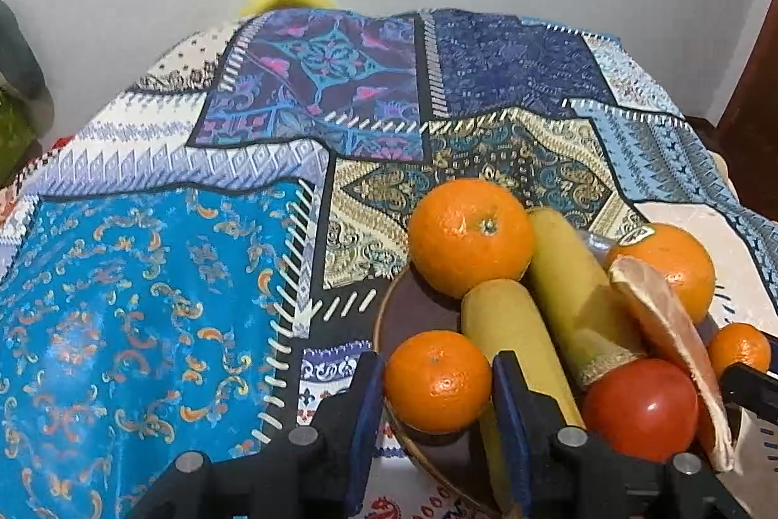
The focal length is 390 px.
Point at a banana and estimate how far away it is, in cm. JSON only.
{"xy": [513, 336], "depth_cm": 14.9}
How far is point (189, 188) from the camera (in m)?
0.22
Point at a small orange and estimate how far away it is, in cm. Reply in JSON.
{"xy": [436, 381], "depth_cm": 11.3}
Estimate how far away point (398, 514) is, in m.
0.13
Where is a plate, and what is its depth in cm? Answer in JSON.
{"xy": [405, 299], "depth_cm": 18.7}
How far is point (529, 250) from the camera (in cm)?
18.8
